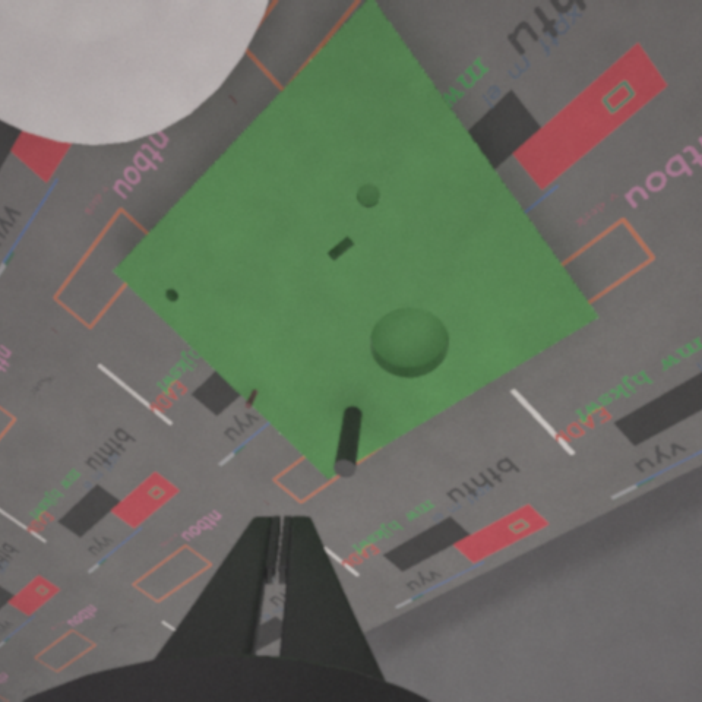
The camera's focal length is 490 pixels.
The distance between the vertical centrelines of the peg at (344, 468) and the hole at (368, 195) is 5.7 inches.
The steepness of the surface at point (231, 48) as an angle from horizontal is 10 deg.
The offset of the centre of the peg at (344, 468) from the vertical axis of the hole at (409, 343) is 2.6 inches.
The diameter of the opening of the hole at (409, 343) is 1.9 inches.
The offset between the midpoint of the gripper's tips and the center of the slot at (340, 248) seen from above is 0.8 inches.
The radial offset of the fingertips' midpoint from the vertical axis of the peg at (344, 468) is 3.7 inches.
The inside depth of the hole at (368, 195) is 0.2 inches.
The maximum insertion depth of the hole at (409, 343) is 0.6 inches.
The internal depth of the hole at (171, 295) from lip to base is 0.4 inches.
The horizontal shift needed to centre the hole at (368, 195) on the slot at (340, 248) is 1.3 inches.
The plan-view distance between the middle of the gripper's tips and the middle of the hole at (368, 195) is 2.0 inches.
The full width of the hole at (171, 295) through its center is 0.4 inches.
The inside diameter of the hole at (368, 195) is 0.5 inches.
